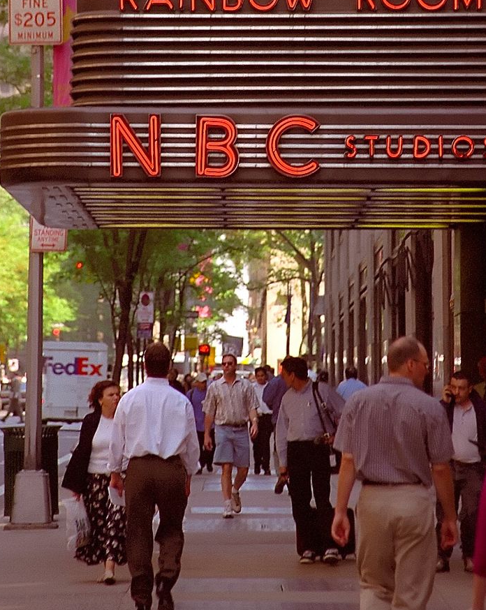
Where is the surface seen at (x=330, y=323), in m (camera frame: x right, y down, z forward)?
(3.84, 0.81, 59.86)

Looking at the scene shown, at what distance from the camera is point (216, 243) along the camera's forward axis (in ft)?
152

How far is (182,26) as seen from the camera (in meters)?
15.7

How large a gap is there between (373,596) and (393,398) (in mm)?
1033

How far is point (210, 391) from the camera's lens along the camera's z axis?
699 inches

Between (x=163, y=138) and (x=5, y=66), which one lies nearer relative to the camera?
(x=163, y=138)

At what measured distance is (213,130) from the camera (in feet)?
47.4

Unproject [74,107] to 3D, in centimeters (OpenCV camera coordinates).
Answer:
(-182, -214, 1477)

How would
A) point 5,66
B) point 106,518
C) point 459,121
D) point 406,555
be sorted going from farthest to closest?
point 5,66
point 459,121
point 106,518
point 406,555

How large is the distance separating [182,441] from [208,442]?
24.5ft

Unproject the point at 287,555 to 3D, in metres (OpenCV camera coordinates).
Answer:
(0.43, 2.44, 13.27)

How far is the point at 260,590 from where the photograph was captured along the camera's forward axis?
437 inches

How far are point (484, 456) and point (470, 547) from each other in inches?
34.3

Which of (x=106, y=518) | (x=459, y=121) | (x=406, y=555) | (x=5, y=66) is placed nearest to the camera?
(x=406, y=555)

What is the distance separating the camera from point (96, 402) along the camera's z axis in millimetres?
11797

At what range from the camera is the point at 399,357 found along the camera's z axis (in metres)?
7.29

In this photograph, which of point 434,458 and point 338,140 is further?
point 338,140

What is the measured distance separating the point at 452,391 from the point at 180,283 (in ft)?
141

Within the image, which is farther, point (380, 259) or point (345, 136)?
point (380, 259)

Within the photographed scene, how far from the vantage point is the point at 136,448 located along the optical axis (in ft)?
31.6

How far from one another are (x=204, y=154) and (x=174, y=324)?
4199cm

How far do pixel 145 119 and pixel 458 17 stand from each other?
3842 millimetres

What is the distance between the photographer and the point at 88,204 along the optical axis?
53.0 feet
